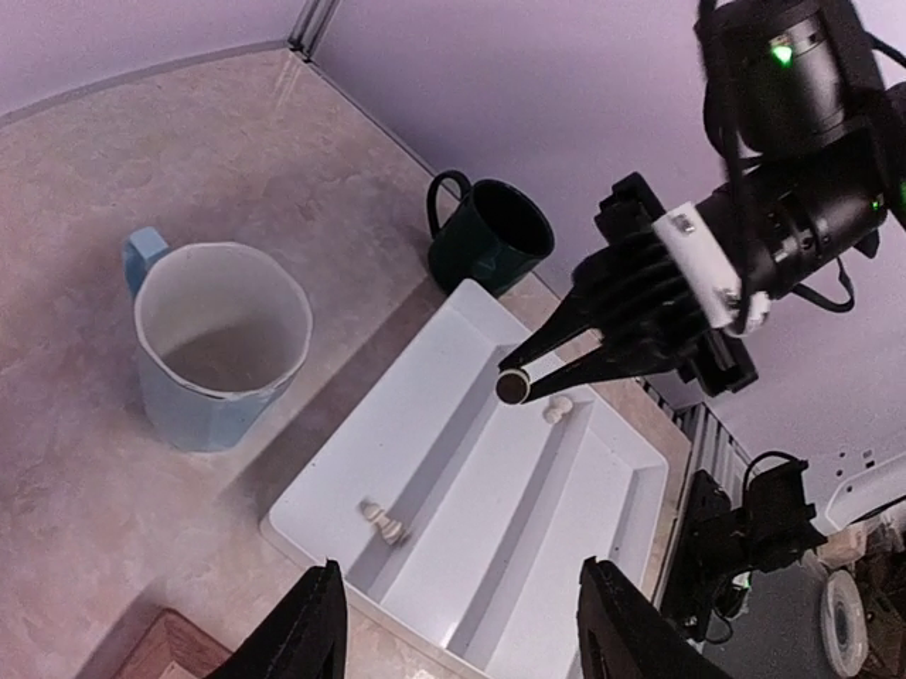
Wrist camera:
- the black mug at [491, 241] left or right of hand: right
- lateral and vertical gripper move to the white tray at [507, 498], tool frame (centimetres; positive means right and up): [+4.0, -18.5]
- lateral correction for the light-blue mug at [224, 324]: left
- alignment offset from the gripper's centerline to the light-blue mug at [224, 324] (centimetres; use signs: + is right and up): [-13.2, -2.2]
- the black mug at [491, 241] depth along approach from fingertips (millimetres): 331
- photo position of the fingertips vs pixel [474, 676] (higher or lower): higher
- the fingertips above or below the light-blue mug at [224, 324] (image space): below
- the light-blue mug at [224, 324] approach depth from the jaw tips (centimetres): 18.2
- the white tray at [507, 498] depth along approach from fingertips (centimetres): 21.6
